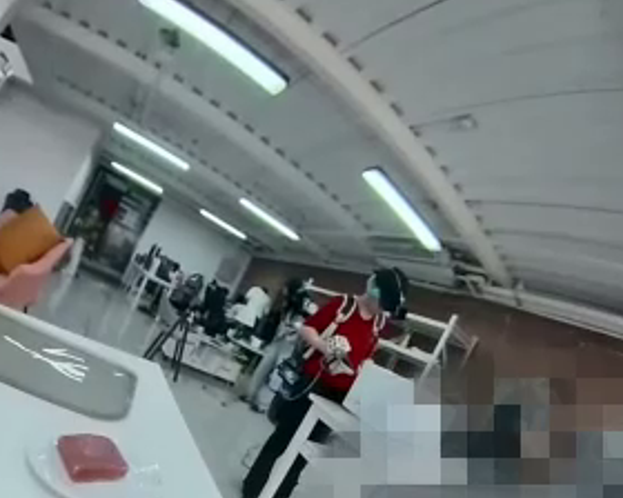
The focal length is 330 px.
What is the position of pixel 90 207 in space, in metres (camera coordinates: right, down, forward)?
(-3.524, -0.855, 5.020)

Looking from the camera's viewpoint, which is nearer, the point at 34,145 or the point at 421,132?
the point at 421,132

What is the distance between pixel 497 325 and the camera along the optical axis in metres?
3.672

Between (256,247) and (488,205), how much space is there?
375.6 cm

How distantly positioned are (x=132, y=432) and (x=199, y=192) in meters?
5.288

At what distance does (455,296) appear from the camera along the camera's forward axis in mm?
4310

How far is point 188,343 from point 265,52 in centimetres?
306.7

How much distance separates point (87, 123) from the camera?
520.7 cm

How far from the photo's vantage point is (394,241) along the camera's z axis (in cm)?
483.7

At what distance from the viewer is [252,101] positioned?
142.97 inches

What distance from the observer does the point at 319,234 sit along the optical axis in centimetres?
565.6

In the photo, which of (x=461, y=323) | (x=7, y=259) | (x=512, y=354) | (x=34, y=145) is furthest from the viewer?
(x=34, y=145)

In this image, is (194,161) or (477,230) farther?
(194,161)

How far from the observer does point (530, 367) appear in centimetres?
309.7

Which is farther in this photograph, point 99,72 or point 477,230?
point 99,72

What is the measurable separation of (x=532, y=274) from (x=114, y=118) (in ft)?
20.186

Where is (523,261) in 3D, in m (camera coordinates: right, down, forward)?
(2.332, 0.020, 3.505)

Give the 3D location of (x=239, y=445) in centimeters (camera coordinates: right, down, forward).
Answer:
(-56.1, 150.2, 225.6)

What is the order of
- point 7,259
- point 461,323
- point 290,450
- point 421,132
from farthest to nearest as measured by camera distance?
point 461,323 → point 421,132 → point 7,259 → point 290,450

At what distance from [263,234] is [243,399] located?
2.813 m

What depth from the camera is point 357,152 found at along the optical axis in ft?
11.893

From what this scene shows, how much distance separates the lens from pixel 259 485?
1600mm

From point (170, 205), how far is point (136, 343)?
2.485 metres
